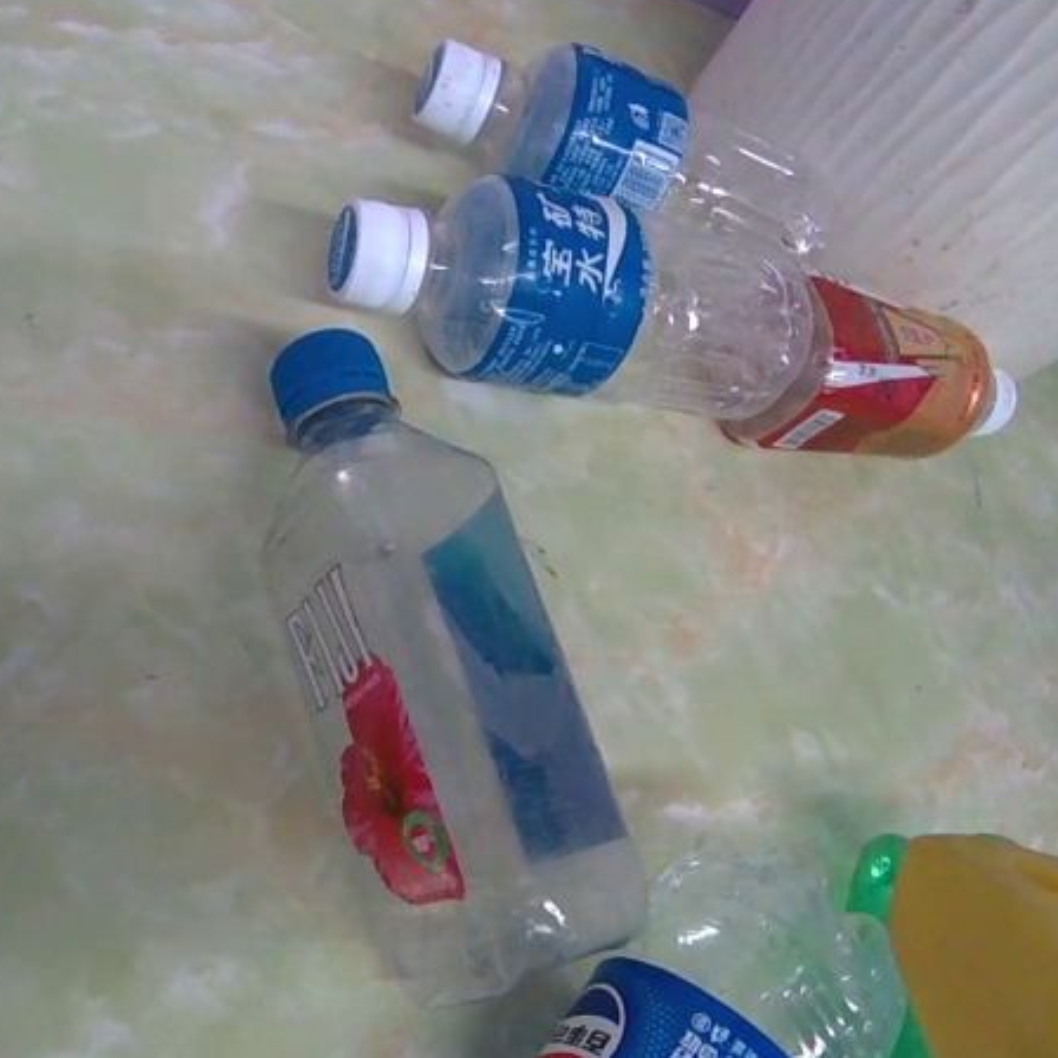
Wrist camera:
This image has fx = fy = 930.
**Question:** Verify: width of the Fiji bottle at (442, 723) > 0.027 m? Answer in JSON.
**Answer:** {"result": true}

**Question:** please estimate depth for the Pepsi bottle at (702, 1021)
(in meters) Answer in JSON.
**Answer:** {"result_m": 0.187}

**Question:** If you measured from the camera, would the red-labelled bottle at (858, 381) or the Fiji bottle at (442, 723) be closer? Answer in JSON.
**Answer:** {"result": "Fiji bottle"}

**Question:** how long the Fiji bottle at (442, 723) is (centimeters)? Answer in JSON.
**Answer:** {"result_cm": 15.7}

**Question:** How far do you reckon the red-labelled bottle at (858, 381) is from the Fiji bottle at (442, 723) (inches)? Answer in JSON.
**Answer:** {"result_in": 8.5}

